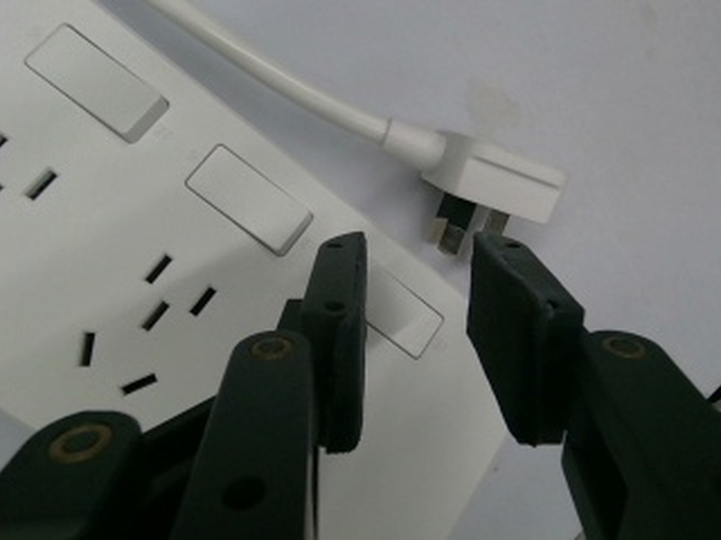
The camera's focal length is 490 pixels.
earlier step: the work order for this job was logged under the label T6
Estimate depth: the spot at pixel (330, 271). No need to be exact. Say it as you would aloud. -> nine centimetres
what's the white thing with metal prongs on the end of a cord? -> an electrical plug
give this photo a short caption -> robot gripper above household electrical gear
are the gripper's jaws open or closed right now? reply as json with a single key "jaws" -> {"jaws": "open"}
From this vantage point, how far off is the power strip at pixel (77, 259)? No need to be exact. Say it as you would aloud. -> eleven centimetres
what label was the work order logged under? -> the work order was logged under T6.
